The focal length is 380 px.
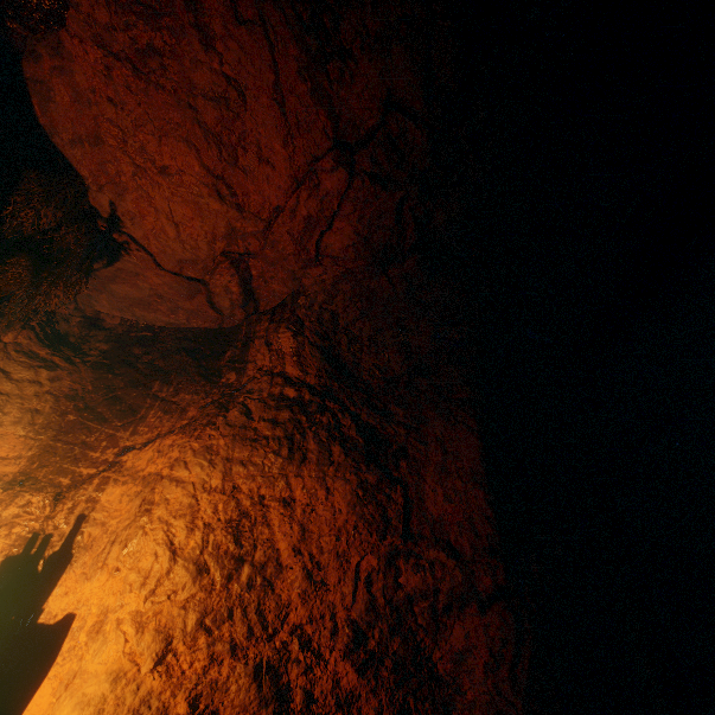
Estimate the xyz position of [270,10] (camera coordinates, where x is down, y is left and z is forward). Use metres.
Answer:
(-2.46, 0.61, 2.65)

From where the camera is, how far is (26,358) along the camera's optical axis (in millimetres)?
4364

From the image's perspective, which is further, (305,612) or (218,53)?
(305,612)

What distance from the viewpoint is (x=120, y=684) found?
103 inches

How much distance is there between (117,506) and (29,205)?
2864 mm

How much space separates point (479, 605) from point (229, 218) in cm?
438

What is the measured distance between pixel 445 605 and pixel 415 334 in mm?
2761

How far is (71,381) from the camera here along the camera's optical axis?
4.54 metres

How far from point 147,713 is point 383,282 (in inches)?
159

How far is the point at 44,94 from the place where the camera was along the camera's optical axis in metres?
3.36

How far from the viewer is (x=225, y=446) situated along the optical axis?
13.0ft

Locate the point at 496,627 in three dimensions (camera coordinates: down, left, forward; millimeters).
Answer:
(2297, -1182, 3250)

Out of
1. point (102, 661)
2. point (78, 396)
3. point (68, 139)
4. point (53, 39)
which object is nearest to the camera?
point (102, 661)

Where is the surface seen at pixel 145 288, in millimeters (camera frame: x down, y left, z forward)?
(-884, 2711, 4885)

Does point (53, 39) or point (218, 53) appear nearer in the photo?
point (218, 53)

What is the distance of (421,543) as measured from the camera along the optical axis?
3683mm

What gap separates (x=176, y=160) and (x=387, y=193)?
1993 millimetres

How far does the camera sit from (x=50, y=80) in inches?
129

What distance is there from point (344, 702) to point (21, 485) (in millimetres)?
3546

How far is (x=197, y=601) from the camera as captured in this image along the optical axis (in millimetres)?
3084

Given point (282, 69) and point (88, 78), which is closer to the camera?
point (282, 69)

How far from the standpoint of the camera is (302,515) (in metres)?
3.64

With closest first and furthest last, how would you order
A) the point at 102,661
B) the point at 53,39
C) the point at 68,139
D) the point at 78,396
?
1. the point at 102,661
2. the point at 53,39
3. the point at 68,139
4. the point at 78,396
